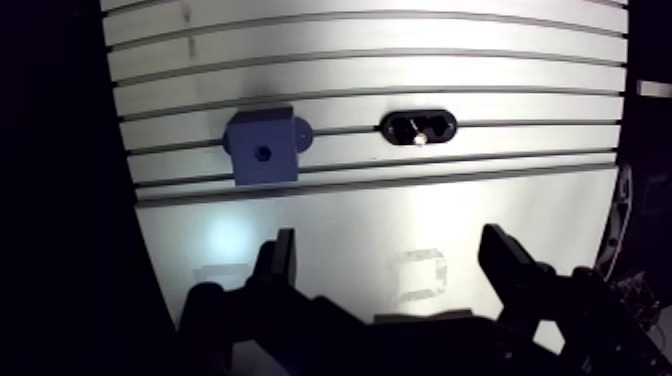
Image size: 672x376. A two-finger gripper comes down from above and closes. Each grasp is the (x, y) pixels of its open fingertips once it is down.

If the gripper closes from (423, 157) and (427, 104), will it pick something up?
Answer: Yes

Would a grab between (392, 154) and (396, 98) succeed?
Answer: No

